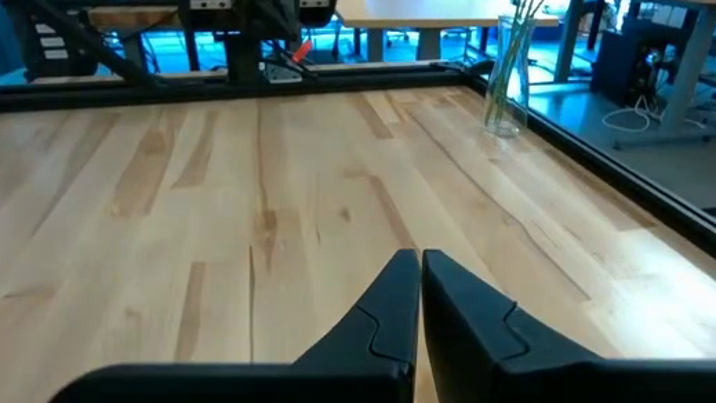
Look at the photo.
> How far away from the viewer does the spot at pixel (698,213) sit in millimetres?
~375 mm
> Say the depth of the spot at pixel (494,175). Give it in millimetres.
~474 mm
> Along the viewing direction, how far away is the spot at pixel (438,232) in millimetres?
~385 mm
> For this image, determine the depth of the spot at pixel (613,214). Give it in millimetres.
~404 mm
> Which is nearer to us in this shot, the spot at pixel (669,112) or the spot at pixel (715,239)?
the spot at pixel (715,239)
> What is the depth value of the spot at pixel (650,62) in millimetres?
~2957 mm
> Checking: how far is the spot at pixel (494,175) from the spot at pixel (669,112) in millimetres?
~2738 mm
